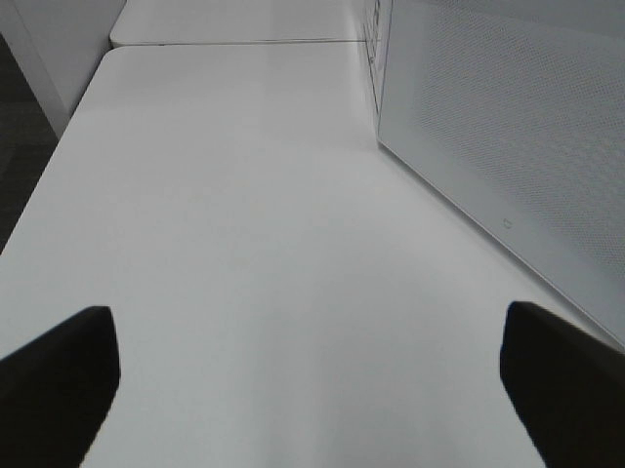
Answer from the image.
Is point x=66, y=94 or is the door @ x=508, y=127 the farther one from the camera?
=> Point x=66, y=94.
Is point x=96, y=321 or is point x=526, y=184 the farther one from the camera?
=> Point x=526, y=184.
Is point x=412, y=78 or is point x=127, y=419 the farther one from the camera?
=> Point x=412, y=78.
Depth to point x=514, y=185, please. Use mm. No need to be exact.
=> 376 mm.
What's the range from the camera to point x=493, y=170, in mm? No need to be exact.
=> 388 mm.
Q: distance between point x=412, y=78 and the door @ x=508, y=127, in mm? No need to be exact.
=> 107 mm.
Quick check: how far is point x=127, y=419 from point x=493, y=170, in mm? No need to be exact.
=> 329 mm.
